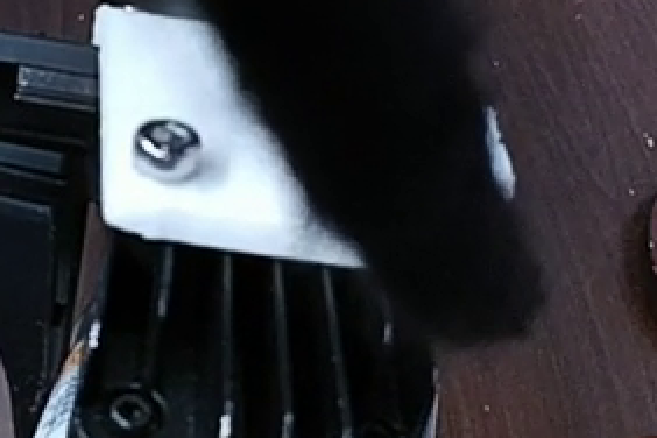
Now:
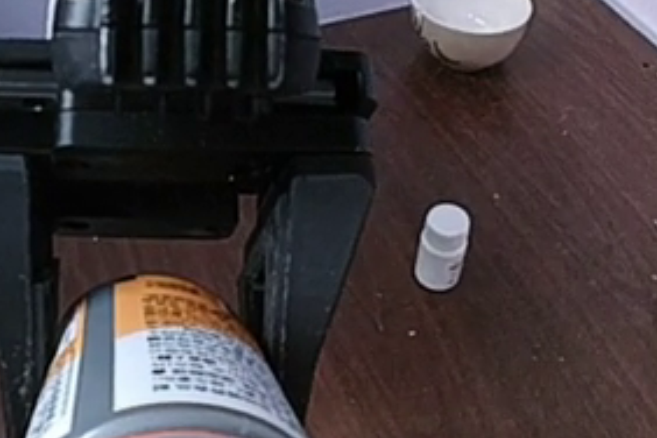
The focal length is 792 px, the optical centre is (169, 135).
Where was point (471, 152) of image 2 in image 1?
[481, 11]
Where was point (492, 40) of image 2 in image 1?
out of view
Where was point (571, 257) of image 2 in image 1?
[556, 147]
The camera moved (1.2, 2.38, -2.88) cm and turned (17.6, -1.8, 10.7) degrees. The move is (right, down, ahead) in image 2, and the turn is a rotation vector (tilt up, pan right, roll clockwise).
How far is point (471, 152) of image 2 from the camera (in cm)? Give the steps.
Match in image 1: (481, 11)
Lens distortion: too large to triangulate
Depth ≈ 62.9 cm
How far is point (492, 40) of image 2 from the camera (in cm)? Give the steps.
Match in image 1: out of view, so can't triangulate
Depth ≈ 65.9 cm
